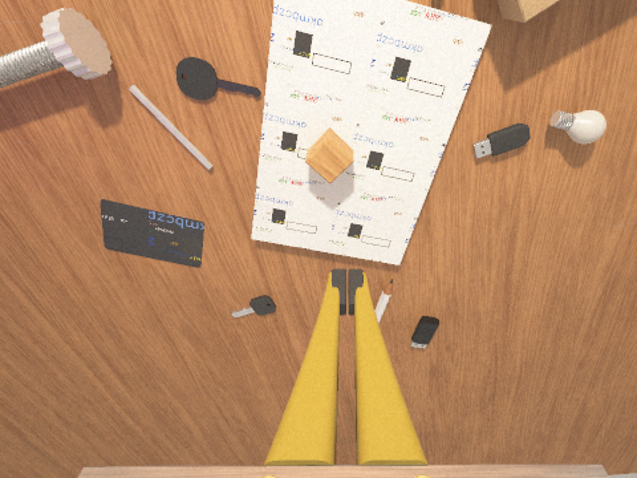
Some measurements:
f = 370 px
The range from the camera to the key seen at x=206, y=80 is 26.8 centimeters.
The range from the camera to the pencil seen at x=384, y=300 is 36.8 centimeters.
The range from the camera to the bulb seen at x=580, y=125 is 24.8 centimeters.
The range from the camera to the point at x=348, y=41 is 24.0 centimeters.
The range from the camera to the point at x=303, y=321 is 40.5 centimeters.
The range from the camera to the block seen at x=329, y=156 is 25.9 centimeters.
